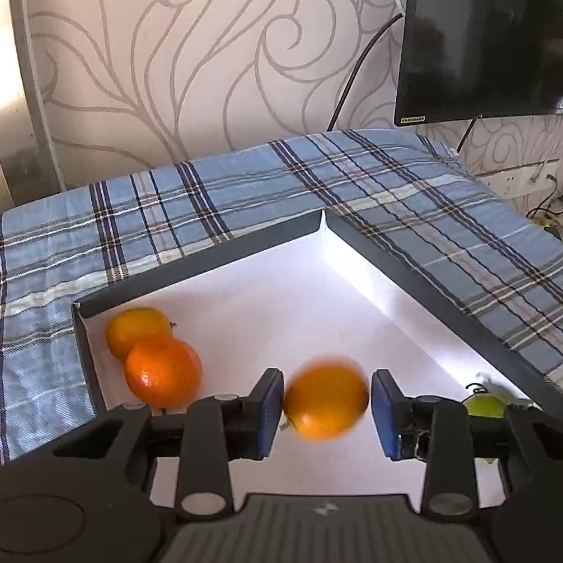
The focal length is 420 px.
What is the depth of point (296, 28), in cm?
47.4
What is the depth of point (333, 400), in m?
0.131
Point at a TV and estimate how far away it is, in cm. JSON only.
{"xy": [525, 26], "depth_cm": 53.0}
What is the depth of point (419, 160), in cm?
42.1
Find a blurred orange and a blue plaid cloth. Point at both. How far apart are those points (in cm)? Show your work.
Blurred orange: pixel (327, 401), depth ≈ 13.1 cm
Blue plaid cloth: pixel (22, 278), depth ≈ 26.8 cm
Difference in the image plane ≈ 24.6 cm
Depth difference = 26.8 - 13.1 = 13.7 cm
Total distance = √(difference in the image plane² + depth difference²) = √(24.6² + 13.7²) = 28.2 cm
